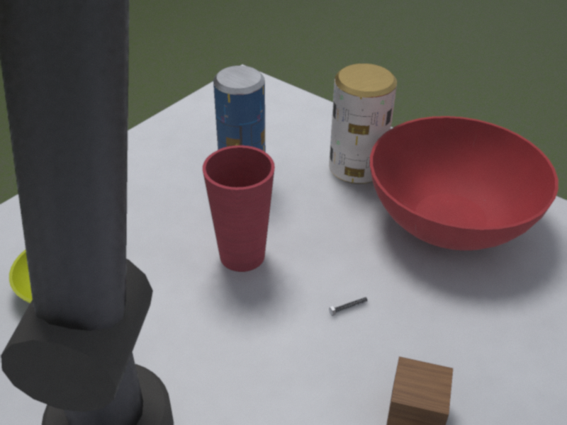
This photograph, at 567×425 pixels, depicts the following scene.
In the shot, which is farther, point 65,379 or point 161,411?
point 161,411

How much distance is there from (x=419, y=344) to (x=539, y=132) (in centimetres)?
150.4

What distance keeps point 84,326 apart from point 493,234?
1.261 ft

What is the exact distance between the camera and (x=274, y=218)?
72.8cm

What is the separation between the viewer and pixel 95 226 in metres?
0.352

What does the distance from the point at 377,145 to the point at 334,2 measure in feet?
6.583

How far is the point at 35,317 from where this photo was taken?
0.410 m

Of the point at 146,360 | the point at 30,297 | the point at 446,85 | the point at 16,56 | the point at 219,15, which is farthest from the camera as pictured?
the point at 219,15

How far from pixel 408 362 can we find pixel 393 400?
3.9 cm

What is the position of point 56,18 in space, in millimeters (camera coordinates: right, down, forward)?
(-90, -77, 268)

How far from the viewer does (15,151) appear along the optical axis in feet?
1.063

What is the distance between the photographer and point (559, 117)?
199.6cm

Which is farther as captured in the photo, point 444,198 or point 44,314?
point 444,198

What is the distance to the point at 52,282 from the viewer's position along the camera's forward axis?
1.232 feet

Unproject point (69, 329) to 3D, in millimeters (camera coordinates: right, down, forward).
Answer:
(-127, 69, 401)

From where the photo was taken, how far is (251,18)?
8.104 ft

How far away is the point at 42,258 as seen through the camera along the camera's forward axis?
36.4cm
